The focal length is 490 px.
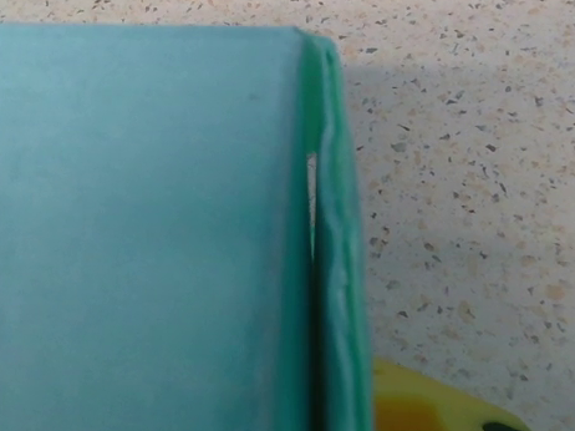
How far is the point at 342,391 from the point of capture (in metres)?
0.073

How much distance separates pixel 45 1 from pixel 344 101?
0.436 feet

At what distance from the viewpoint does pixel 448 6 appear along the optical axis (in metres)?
0.167

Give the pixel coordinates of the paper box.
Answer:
[102,259]

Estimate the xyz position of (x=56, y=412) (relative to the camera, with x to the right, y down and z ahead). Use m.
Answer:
(-0.032, 0.027, 0.070)

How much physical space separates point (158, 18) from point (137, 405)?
0.507ft

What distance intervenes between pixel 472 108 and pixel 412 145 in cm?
2.3

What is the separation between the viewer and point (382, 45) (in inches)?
6.47

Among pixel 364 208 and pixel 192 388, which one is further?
pixel 364 208

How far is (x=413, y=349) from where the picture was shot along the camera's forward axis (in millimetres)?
127

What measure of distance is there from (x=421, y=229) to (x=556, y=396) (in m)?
0.053

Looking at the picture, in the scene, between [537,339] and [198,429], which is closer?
[198,429]

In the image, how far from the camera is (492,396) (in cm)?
12.0

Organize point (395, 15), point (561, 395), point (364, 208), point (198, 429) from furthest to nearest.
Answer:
1. point (395, 15)
2. point (364, 208)
3. point (561, 395)
4. point (198, 429)

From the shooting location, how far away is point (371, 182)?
14.6 cm

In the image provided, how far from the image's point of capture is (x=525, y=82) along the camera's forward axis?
5.97 inches

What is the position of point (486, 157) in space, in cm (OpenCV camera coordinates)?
(6.0, -1.7, 14.4)

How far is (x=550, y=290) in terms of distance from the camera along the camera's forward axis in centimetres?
12.7
